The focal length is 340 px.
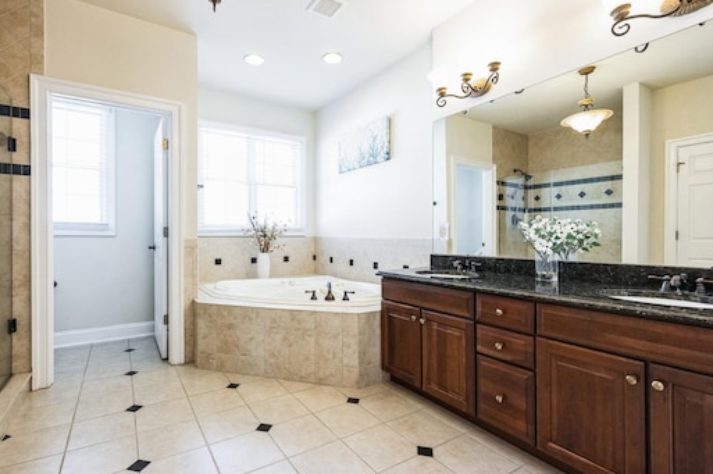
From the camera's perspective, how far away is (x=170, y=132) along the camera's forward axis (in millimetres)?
2743

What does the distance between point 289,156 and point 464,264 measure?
8.83ft

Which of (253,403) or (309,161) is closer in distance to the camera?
(253,403)

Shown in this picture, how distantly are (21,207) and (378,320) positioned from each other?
262 centimetres

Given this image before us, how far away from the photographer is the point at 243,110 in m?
3.91

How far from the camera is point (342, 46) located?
2.98m

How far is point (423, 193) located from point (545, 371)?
68.5 inches

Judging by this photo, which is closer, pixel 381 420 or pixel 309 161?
pixel 381 420

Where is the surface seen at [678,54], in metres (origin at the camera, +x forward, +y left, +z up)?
(1.71, -1.48, 0.84)

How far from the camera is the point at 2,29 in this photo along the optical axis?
2.12 m

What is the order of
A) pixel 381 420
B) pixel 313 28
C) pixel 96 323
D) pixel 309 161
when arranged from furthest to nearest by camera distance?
pixel 309 161
pixel 96 323
pixel 313 28
pixel 381 420

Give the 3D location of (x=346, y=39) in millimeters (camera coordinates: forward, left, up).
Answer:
(2878, 99, 1660)

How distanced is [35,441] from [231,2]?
295cm

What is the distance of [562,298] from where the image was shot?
1497mm

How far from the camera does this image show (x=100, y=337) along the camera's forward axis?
3279 mm

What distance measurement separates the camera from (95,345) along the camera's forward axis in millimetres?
3158

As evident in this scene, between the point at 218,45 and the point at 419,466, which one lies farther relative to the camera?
the point at 218,45

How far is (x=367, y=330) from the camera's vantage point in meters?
2.48

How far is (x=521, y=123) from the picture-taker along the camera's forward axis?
7.55ft

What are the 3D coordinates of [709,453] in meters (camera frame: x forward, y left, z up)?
(1.18, -1.11, -0.69)

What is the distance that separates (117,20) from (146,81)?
0.46 meters

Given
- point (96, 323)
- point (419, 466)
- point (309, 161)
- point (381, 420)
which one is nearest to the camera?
point (419, 466)

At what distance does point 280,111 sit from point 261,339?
285cm
